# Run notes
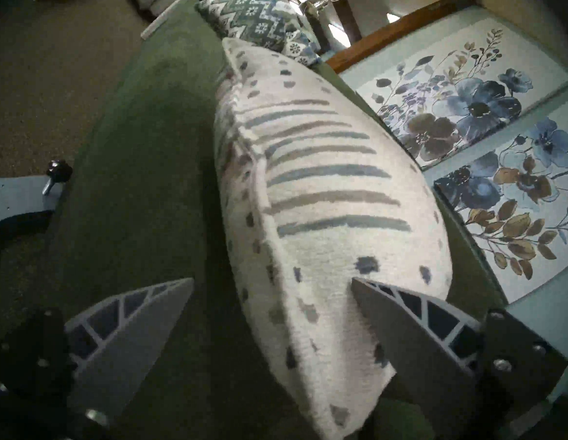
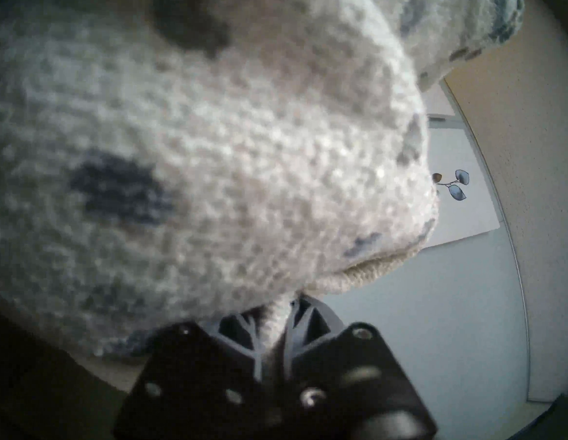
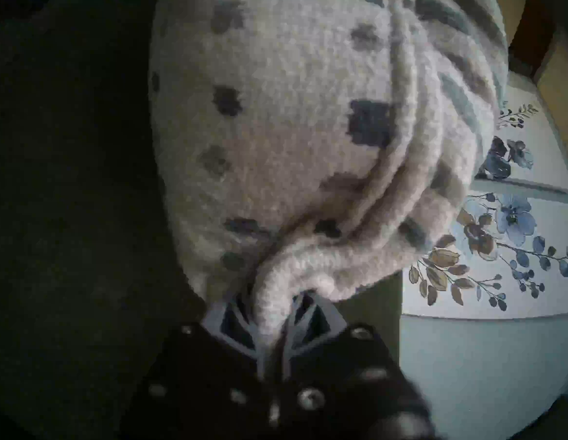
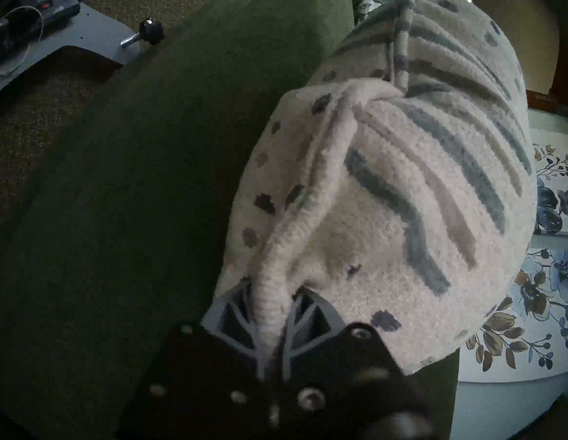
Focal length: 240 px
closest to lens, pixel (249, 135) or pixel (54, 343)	pixel (54, 343)
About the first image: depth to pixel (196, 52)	20.9 inches
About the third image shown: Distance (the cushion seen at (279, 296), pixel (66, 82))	6.8 inches
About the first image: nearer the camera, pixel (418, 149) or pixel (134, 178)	pixel (134, 178)
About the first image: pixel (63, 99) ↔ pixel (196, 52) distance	24.1 inches
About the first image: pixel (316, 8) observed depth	71.4 inches
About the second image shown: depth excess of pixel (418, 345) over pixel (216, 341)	33.5 inches
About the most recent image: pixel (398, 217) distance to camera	3.5 inches
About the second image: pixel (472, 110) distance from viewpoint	52.2 inches
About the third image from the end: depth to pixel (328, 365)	2.5 inches
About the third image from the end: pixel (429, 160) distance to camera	45.4 inches
